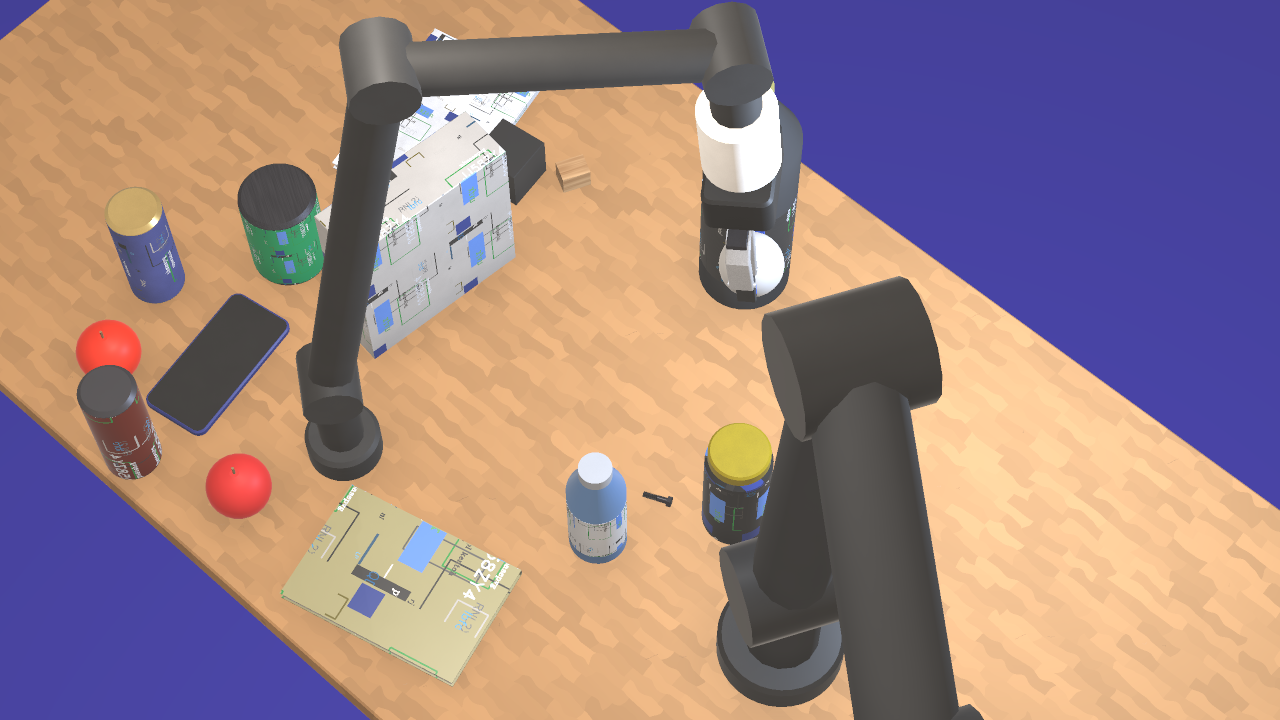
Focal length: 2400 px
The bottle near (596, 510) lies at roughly 2.09 metres from the camera.
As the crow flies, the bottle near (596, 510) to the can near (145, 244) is 0.50 metres.
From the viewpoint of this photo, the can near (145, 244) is 2.21 metres away.
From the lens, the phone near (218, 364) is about 2.27 metres away.
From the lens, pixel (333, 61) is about 2.45 metres away.
